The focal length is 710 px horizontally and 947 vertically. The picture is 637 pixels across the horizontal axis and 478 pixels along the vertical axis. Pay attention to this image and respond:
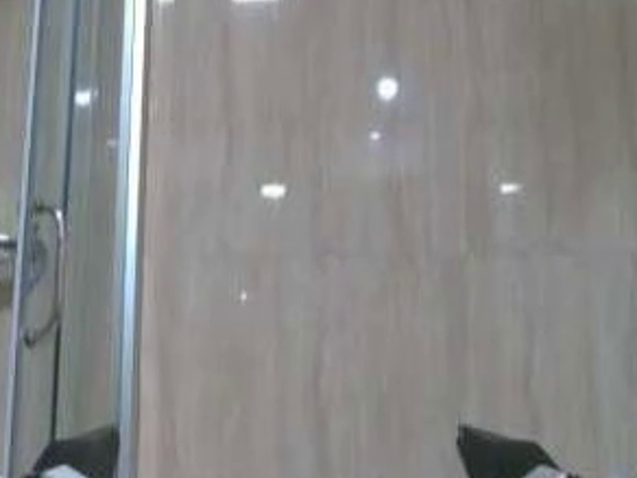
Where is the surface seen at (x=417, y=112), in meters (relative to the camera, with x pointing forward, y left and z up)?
(1.522, -0.206, 0.204)

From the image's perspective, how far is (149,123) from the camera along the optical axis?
1484 millimetres

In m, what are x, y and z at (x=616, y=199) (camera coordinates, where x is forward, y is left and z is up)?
(1.504, -0.604, 0.063)

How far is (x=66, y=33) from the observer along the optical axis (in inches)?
42.37

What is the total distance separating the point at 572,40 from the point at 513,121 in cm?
19.3

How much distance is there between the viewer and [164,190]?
146.4 cm

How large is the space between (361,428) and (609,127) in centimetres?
70.5

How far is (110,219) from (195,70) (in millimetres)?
323

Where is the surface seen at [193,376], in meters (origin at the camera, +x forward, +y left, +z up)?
(1.399, 0.252, -0.203)

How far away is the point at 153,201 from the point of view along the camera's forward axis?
1459 millimetres

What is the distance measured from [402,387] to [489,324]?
0.199m

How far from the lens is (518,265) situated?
1.471m

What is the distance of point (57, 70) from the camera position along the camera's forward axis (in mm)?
1051

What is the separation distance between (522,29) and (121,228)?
2.985ft

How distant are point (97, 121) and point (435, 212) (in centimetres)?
69.2

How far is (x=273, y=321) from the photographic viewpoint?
142.7 centimetres

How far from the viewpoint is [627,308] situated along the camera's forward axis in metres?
1.463

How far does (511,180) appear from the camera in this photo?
59.21 inches
